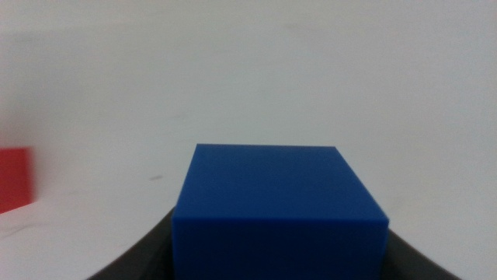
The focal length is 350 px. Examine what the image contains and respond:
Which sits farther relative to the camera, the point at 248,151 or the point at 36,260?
the point at 36,260

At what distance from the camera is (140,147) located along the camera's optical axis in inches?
12.31

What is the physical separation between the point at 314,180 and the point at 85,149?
246mm

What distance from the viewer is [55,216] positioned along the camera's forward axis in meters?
0.307

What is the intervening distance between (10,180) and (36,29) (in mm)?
133

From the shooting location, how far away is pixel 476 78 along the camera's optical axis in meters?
0.315

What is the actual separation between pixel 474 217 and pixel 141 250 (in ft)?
1.077

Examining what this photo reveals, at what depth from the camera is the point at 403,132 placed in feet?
1.031

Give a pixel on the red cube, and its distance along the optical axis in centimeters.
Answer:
(15, 180), 28.7 centimeters

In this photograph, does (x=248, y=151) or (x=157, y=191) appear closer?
(x=248, y=151)

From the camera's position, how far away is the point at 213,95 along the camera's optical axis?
315 mm

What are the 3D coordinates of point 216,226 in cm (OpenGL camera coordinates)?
(-0.8, -2.3, -9.4)

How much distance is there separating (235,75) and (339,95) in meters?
0.095

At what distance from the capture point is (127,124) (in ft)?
1.028

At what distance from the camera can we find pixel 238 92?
0.315m

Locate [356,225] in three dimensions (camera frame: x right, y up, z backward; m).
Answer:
(0.031, -0.024, -0.100)

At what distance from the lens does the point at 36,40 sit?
312mm
